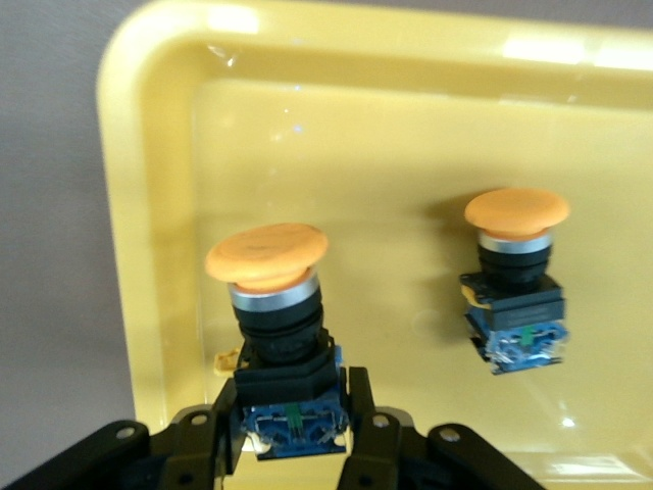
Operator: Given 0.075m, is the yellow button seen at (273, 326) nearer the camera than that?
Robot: No
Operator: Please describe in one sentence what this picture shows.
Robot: A black gripper is positioned around one of two orange mushroom-head push buttons with black and blue bodies, which are in a yellow tray on a grey surface.
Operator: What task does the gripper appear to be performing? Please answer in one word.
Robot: Grasping
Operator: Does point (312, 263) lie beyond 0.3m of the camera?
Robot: No
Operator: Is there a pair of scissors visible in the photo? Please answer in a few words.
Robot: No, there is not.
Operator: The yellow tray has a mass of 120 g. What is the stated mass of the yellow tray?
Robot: The stated mass of the yellow tray is 120 g.
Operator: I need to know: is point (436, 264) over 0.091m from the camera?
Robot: Yes
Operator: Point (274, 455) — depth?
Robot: About 0.141m
